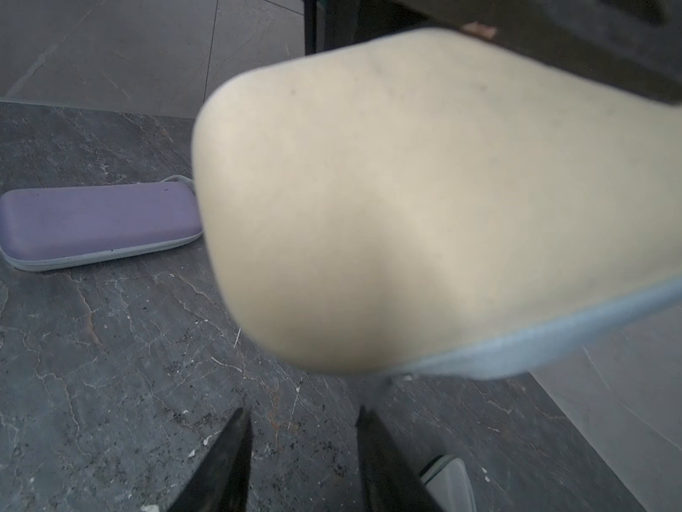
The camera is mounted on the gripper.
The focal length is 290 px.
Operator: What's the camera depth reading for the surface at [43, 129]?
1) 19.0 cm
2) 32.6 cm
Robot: 2) 32.6 cm
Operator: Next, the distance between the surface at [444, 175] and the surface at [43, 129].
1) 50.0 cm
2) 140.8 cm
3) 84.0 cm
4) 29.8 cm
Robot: 1) 50.0 cm
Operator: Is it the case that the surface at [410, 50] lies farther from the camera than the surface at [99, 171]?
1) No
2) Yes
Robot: 1) No
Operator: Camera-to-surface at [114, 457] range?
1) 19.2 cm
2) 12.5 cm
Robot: 1) 19.2 cm
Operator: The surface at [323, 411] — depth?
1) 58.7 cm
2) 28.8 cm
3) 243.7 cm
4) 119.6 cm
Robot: 2) 28.8 cm
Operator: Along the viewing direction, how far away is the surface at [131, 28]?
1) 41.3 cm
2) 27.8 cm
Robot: 1) 41.3 cm
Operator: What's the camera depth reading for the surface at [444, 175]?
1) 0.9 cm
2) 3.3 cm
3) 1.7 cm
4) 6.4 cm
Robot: 4) 6.4 cm
